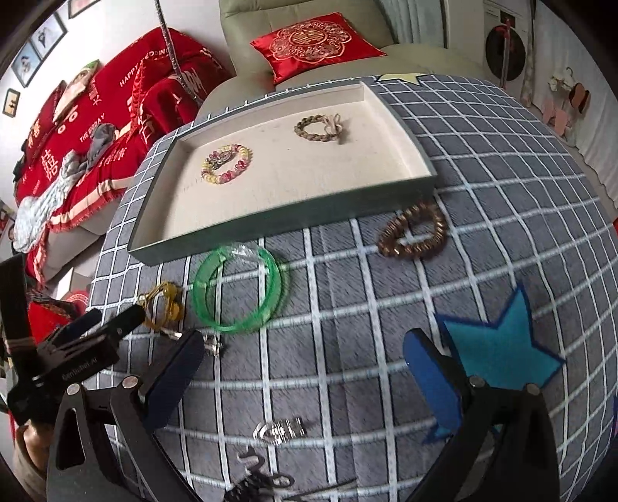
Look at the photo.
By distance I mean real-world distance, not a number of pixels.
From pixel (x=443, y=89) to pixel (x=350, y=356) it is 17 inches.
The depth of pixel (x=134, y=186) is 13 inches.
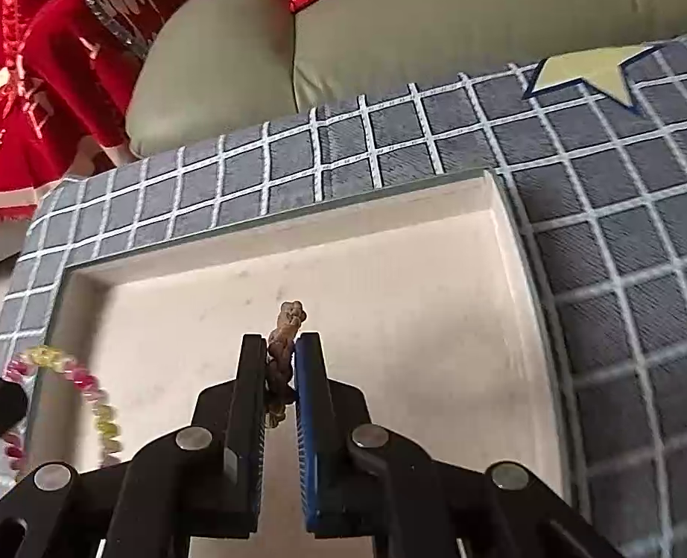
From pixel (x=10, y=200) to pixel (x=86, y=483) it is 42 inches.
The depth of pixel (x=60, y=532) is 2 inches.
